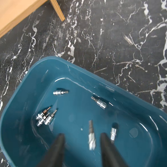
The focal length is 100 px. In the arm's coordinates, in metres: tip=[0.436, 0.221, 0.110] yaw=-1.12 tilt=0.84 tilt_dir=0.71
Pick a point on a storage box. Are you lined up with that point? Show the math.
Storage box: pixel (19, 115)
Going straight down, the gripper lands at: (96, 129)
Offset right in the picture ≈ -0.147 m
Offset up in the picture ≈ 0.022 m
Picture right, in the arm's axes = (cos(yaw), sin(yaw)) = (cos(-1.12), sin(-1.12)) = (0.436, -0.900)
Picture up, in the arm's axes = (-sin(yaw), cos(yaw)) = (0.900, 0.436)
Move = offset right · picture right + offset up · picture up = -0.147 · (0.436, -0.900) + 0.022 · (0.900, 0.436) = (-0.044, 0.142) m
Target = tip + move = (0.436, 0.221) + (-0.044, 0.142) = (0.392, 0.363) m
Length of the move = √((-0.044)² + 0.142²) = 0.149 m
Lined up (within 0.02 m)? 0.149 ≥ 0.02, so no
